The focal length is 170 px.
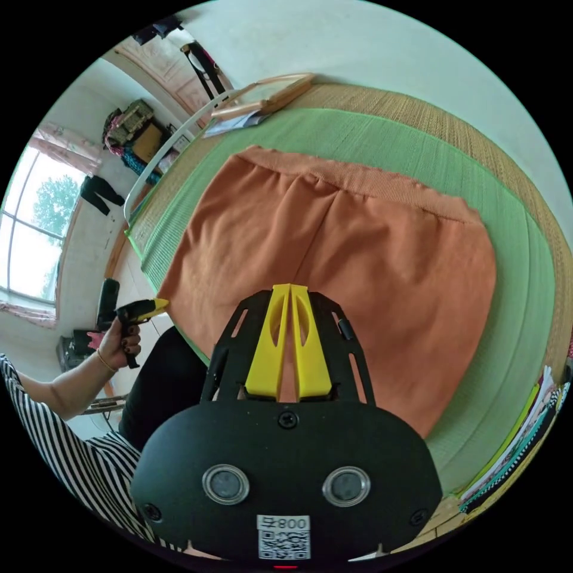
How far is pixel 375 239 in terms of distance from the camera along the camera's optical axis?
0.22 m

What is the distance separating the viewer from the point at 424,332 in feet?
0.58

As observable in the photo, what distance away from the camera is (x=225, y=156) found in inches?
16.44

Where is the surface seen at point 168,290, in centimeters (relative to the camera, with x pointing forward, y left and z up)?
(31.0, 26.1, 0.0)

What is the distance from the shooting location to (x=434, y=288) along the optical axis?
0.18 meters

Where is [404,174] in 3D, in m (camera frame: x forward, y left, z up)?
(0.242, -0.236, 0.237)

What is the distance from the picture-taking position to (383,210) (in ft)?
0.73

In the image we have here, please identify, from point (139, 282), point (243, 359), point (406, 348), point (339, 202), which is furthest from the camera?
point (139, 282)

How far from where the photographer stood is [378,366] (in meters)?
0.19

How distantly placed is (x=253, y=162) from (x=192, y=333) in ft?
1.23

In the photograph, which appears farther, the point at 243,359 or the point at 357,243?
the point at 357,243

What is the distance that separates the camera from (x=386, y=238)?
0.716 feet

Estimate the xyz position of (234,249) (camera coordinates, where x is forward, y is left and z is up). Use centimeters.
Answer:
(27.2, 9.2, 7.1)

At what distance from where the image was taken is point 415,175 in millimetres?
234

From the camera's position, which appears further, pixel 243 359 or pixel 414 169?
pixel 414 169

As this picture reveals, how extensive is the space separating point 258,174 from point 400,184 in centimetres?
28.2

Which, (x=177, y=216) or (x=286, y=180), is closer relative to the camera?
(x=286, y=180)

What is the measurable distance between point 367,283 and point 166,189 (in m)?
0.79

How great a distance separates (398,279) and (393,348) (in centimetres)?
9.5

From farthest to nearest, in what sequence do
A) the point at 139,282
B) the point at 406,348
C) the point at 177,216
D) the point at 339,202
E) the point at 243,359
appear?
the point at 139,282, the point at 177,216, the point at 339,202, the point at 406,348, the point at 243,359

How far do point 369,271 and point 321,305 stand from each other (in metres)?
0.15

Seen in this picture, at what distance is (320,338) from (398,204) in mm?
256

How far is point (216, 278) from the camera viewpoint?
0.887ft
